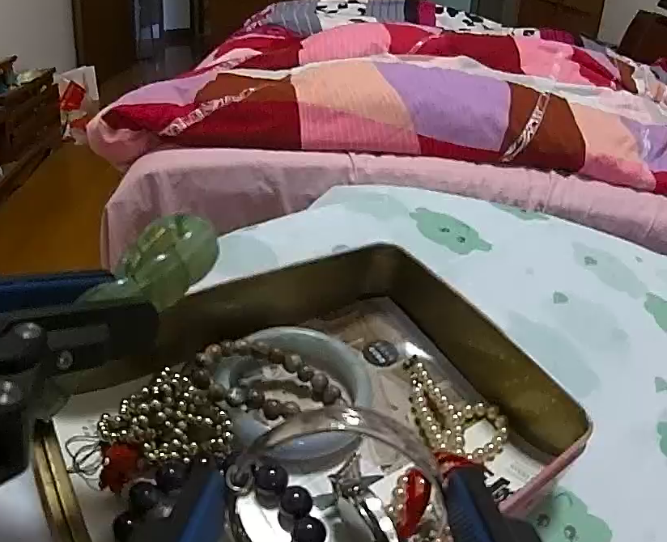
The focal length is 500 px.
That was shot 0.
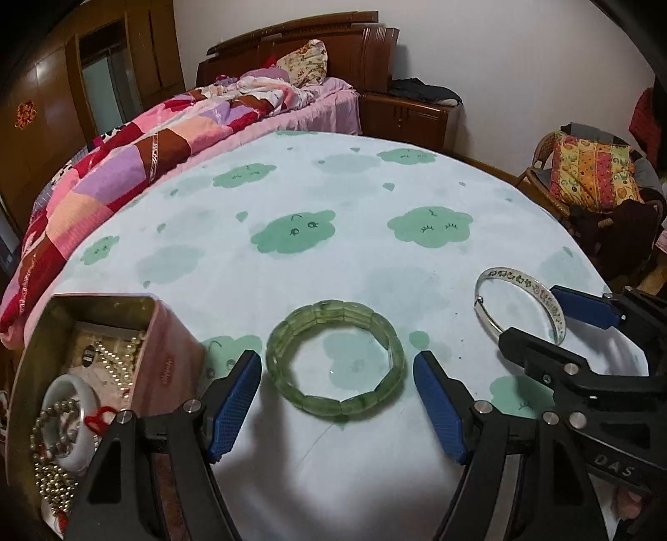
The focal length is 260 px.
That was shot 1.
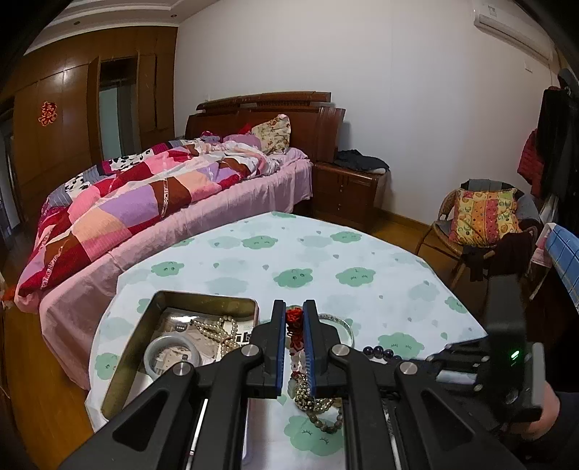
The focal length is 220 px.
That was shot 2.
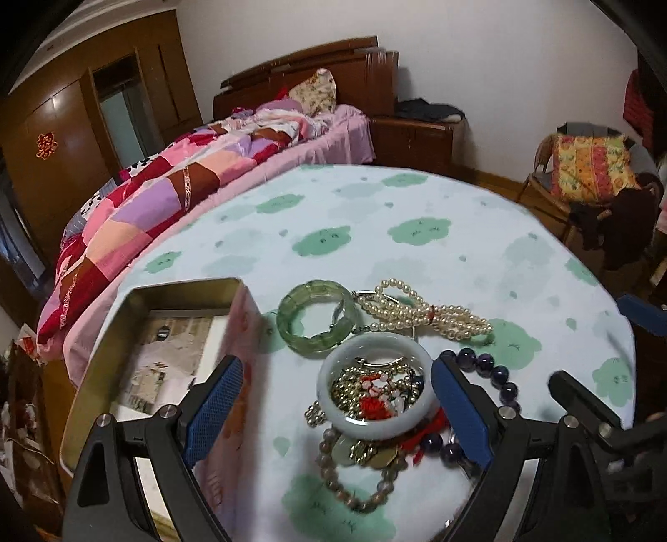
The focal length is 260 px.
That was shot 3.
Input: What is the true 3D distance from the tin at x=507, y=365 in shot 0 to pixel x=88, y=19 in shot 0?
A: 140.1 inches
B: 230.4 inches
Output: A
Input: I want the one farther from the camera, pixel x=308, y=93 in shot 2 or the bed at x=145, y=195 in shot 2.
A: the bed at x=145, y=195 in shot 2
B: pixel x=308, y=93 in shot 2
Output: B
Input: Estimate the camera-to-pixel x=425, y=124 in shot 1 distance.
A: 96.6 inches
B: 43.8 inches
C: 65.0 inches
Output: B
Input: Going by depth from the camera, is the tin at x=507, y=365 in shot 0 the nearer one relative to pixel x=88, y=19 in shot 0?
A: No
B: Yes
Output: B
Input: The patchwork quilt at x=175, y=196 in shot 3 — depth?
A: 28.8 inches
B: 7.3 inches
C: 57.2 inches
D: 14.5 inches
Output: A
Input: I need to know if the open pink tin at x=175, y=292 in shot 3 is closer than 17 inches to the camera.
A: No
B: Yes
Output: B
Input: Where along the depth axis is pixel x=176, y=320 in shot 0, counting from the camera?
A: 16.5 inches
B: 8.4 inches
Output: B
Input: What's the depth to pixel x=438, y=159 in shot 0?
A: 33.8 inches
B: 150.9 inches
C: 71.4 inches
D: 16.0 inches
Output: A
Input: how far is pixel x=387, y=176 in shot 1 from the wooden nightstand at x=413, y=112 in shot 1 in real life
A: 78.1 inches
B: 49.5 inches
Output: B
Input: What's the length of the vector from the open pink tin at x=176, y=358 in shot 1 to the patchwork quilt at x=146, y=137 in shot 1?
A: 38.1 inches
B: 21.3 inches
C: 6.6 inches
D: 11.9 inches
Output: A
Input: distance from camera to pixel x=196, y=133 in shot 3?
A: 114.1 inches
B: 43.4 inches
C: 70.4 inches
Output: B
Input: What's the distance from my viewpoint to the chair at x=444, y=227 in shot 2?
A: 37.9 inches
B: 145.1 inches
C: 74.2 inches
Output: A
